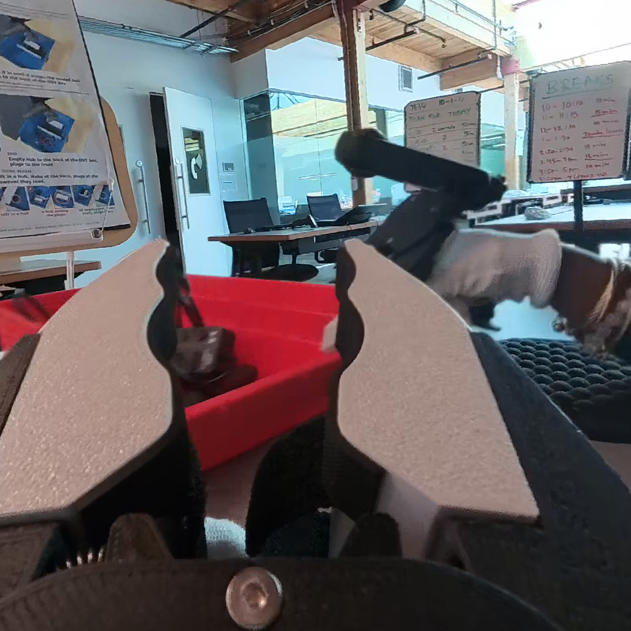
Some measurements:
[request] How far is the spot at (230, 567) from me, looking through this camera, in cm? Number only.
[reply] 5.4
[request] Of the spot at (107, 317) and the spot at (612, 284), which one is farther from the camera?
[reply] spot at (612, 284)
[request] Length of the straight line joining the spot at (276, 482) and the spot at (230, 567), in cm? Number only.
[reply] 12.9
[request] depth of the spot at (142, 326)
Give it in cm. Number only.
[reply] 9.0
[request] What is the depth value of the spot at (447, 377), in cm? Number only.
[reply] 8.6
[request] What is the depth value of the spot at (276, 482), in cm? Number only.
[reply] 17.8
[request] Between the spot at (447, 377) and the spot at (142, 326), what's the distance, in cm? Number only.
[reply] 5.8
